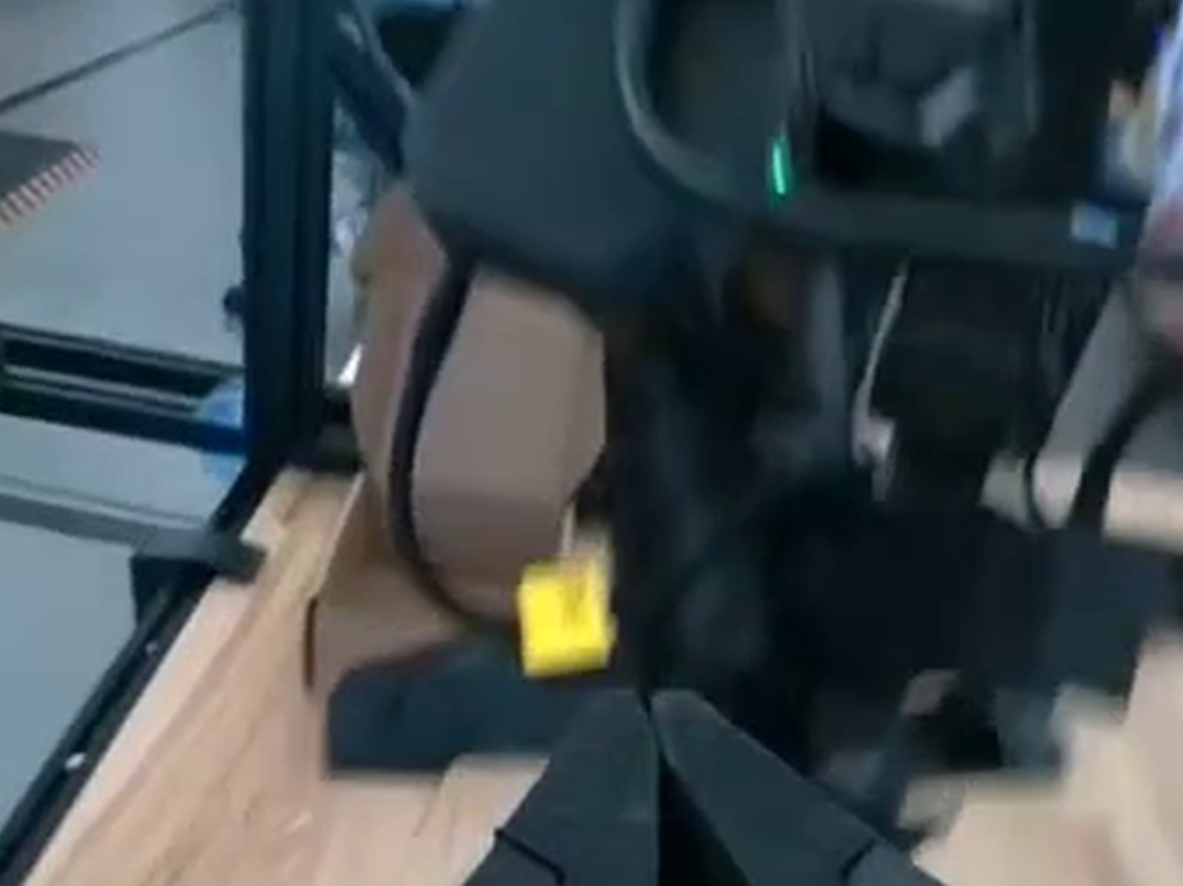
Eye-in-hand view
Query: I need the width of the yellow tag. (Unit: centimetres) Answer in JSON.
Result: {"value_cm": 1.5}
